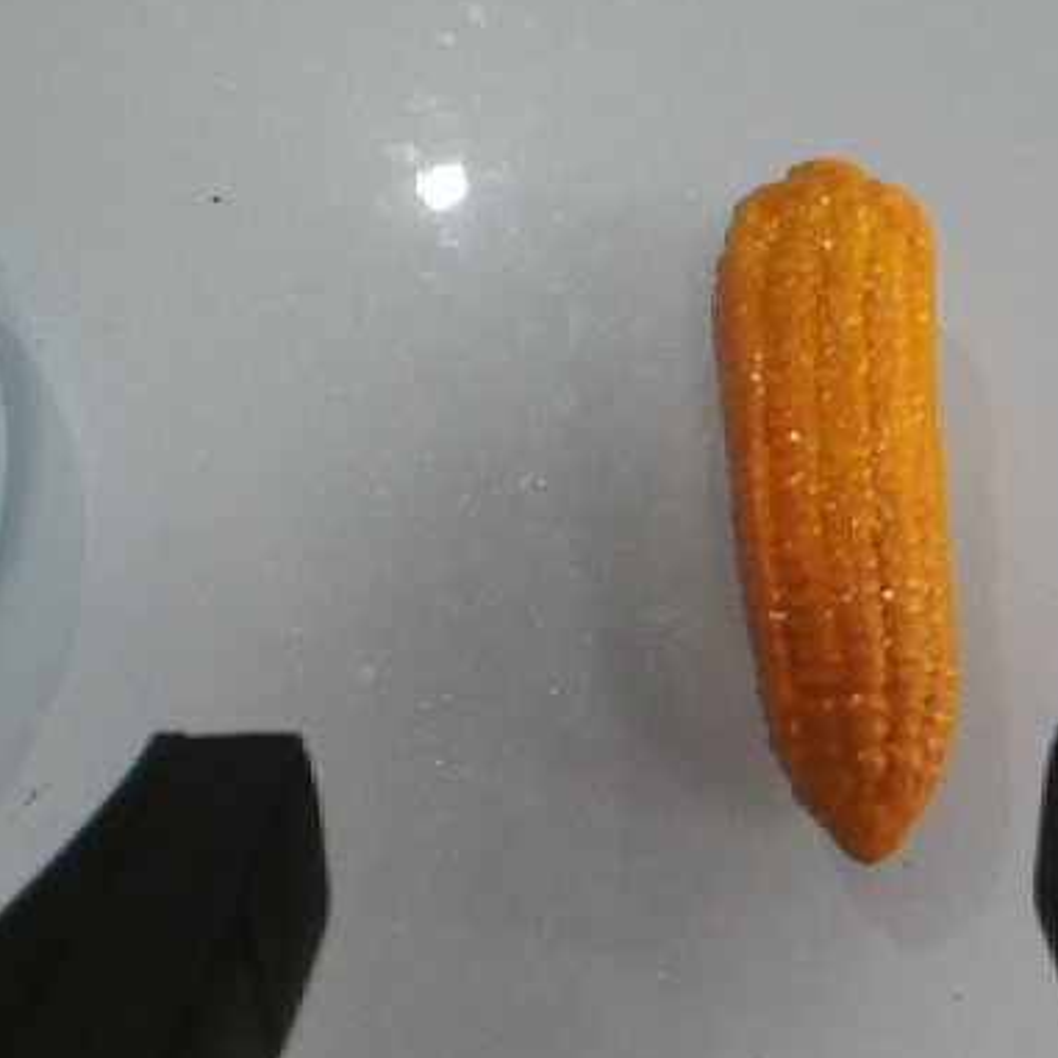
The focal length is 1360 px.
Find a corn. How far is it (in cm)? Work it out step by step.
Position in the image: (840, 537)
Edge pixels: (817, 159), (857, 858)
Size in the image = sqrt((857 - 817)^2 + (858 - 159)^2) = 700 px
Actual size ≈ 14.0 cm
Distance = focal length * actual size / size in the image = 1360 * 14.0 / 700 = 27.2 cm
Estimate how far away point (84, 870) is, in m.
0.092
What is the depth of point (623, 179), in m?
0.335
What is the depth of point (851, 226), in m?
0.273
